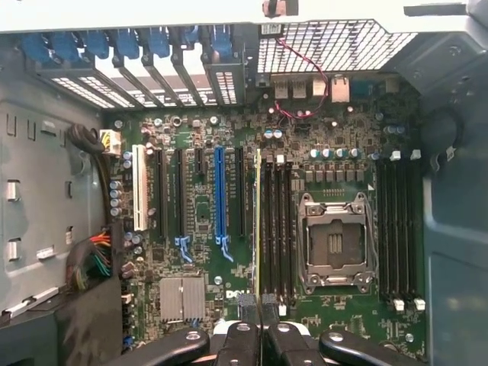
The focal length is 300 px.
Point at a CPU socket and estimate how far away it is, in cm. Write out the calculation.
Pixel: (334, 255)
Edges: (334, 202), (336, 285)
Span in pixels = sqrt((336 - 334)**2 + (285 - 202)**2) = 83 px
Real span ~ 8.4 cm
Distance from the camera = focal length * real span / span in pixels = 300 * 8.4 / 83 = 30.4 cm
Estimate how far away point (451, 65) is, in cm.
21.1
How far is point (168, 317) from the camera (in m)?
0.302
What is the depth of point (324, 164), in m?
0.308
